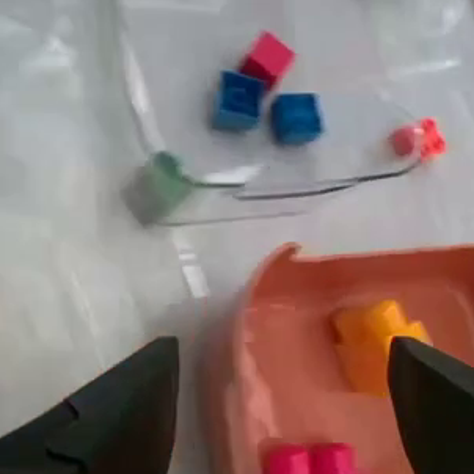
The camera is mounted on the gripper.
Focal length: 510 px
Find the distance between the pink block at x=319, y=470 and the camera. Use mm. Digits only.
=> 342
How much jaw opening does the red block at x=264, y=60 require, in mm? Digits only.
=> 30
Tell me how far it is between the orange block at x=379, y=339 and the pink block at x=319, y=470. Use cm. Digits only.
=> 9.7
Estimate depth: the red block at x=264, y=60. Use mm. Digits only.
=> 360
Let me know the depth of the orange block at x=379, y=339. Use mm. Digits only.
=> 341
